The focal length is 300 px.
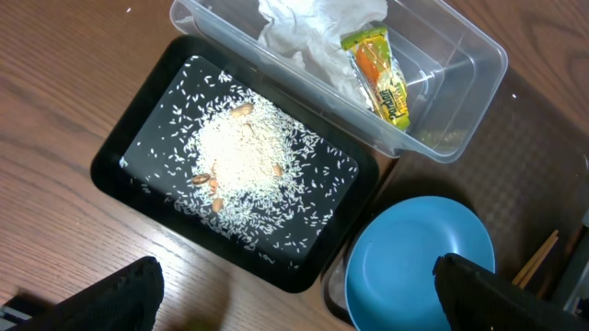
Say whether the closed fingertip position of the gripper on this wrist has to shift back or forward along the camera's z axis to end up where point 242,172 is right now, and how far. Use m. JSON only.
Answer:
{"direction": "forward", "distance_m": 0.263}

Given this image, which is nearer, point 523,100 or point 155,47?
point 155,47

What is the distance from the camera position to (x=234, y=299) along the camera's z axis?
37.2 centimetres

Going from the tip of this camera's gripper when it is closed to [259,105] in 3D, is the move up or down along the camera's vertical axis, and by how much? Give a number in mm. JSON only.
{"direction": "up", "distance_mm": 106}

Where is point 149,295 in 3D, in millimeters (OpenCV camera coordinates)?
(-44, 38, 88)

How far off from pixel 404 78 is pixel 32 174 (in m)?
0.448

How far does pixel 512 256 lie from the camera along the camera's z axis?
43.9 centimetres

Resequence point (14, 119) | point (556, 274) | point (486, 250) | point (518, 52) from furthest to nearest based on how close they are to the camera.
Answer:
point (556, 274), point (518, 52), point (486, 250), point (14, 119)

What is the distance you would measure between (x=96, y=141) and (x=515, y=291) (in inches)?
15.11

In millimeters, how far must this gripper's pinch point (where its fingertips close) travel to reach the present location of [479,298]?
52

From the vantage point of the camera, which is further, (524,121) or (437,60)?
(524,121)

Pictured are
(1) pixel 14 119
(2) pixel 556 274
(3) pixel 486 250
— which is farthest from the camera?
(2) pixel 556 274

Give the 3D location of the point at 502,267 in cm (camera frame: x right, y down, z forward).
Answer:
(30.5, 14.9, 43.7)

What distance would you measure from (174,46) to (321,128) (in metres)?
0.192

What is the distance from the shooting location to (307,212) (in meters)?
0.376

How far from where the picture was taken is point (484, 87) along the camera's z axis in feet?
1.008

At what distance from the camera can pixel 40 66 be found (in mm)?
316

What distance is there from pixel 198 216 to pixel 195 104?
13.1cm

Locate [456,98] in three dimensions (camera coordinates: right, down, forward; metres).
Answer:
(0.182, -0.077, 0.339)

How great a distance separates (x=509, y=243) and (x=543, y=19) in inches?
12.86

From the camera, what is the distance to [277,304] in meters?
0.382

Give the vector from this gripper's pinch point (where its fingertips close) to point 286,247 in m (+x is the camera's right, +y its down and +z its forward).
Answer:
(-0.011, 0.069, 0.279)

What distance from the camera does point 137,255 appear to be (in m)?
0.348

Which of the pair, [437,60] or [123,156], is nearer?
[123,156]

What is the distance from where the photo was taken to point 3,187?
12.55 inches

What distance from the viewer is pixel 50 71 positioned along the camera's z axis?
1.043ft

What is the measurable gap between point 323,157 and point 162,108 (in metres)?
0.197
